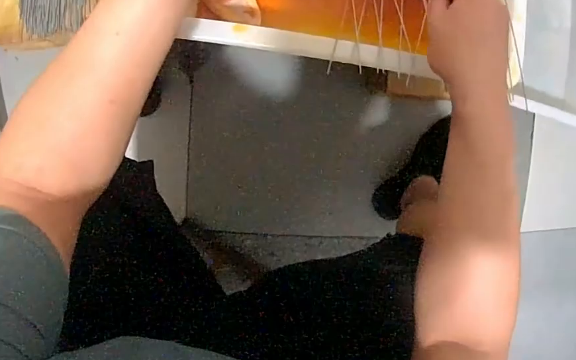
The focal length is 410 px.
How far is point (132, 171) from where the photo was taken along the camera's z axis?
1.533 feet

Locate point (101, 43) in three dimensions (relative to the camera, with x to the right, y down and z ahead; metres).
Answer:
(-0.132, -0.093, 0.256)

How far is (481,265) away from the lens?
0.296 meters

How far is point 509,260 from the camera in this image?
0.966 ft

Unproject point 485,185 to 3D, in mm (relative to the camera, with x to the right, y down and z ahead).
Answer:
(155, 8, 295)

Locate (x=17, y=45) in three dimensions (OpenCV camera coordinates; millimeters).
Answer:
(-327, -151, 391)

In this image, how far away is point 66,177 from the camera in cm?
26.1

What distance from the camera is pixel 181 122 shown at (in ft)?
2.551

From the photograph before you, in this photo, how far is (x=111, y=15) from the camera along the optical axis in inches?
9.92

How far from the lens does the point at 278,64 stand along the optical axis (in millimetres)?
774

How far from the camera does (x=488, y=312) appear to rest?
0.294 m

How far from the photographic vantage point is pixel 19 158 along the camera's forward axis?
9.59 inches

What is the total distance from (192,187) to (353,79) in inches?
15.35
